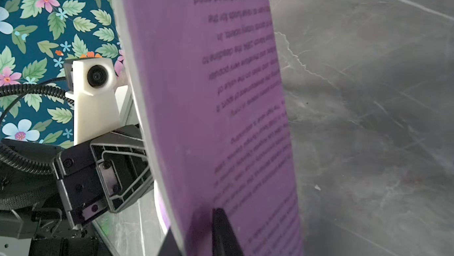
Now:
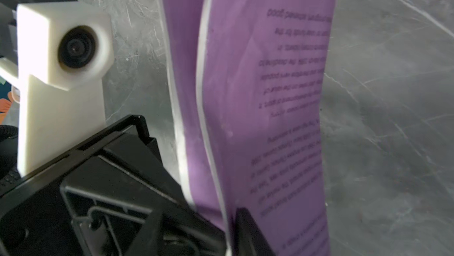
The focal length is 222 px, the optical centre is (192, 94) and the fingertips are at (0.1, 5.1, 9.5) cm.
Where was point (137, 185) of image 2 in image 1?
[124, 137]
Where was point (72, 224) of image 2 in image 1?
[96, 168]
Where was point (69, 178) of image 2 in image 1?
[94, 140]
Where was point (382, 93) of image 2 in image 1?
[359, 76]
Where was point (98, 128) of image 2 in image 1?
[116, 125]
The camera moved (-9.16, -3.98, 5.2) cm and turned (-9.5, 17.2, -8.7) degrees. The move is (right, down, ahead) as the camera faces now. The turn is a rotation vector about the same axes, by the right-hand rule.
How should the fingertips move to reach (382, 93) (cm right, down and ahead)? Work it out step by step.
In image 1: (359, 76)
Lens distortion: small
Without the rotation = (359, 76) rotated by (9.5, -17.2, 8.7) degrees = (277, 61)
Shift in x = 277 − 382 = -105 px
Pixels from centre = 277 − 192 = 85 px
Depth = (focal length × move right − pixels from centre × move ahead) / shift = (222 × (-9.16) − 85 × 5.2) / (-105) = (-2033.52 − 442) / (-105) = -2475.52 / (-105) = 23.6 cm
Right of the camera = (x − centre x) × depth / focal length = (382 − 192) × 23.6 / 222 = 20.2 cm
Down from the camera = (y − centre y) × depth / focal length = (93 − 94) × 23.6 / 222 = -0.1 cm
From the fingertips = (right, down, depth) − fingertips = (20.2, -0.1, 23.6) − (0.1, 5.1, 9.5) = (20.1, -5.2, 14.1) cm
Between the fingers? no
